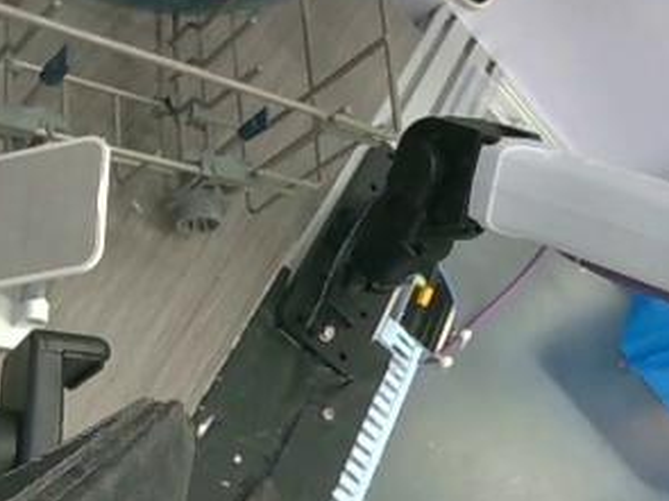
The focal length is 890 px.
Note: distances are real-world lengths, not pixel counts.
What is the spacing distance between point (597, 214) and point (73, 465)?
414mm

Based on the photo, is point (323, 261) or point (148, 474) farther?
point (323, 261)

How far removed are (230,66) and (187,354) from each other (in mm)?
218

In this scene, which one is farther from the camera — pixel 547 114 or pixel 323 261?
pixel 547 114

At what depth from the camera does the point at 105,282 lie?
0.525 metres

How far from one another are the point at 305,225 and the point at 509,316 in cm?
21.7

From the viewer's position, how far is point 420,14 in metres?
0.861

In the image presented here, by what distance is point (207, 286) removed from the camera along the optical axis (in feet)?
1.861

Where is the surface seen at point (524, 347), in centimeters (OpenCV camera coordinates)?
(16.4, 8.4, 75.2)

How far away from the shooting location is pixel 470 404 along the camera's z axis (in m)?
0.684

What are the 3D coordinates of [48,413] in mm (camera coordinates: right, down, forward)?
(-83, 49, 274)

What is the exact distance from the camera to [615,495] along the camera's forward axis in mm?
760

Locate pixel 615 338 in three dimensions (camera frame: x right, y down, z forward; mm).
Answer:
(278, 87, 851)

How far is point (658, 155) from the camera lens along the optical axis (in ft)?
2.915

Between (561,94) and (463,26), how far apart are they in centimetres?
11.8

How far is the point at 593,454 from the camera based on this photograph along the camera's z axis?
2.493 feet

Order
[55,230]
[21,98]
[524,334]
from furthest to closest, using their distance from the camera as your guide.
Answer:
[524,334] > [21,98] > [55,230]

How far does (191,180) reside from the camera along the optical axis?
0.489m

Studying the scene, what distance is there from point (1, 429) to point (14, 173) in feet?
0.584

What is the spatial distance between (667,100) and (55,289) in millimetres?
605

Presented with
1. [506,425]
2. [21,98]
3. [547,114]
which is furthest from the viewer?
[547,114]

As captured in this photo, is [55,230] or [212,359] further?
[212,359]

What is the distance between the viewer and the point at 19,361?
286 millimetres
